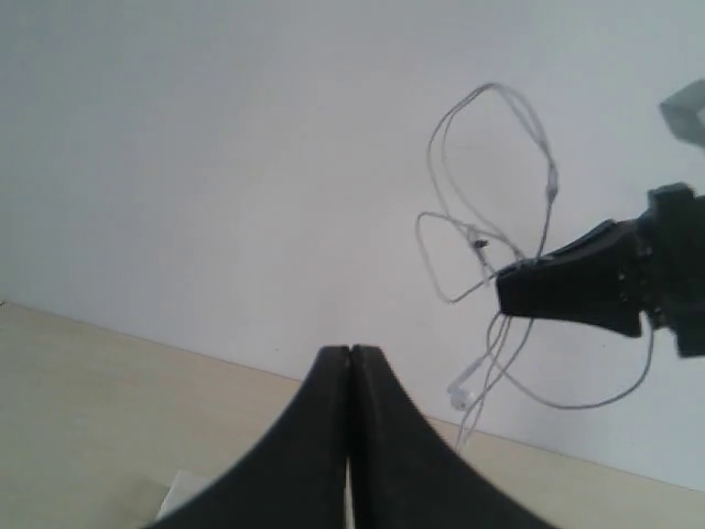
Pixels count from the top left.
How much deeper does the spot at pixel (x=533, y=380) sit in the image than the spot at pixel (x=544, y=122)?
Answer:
103 mm
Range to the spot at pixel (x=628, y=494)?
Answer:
711 mm
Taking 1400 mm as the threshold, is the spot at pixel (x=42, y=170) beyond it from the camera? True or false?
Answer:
False
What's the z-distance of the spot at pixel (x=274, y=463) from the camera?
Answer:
72 mm
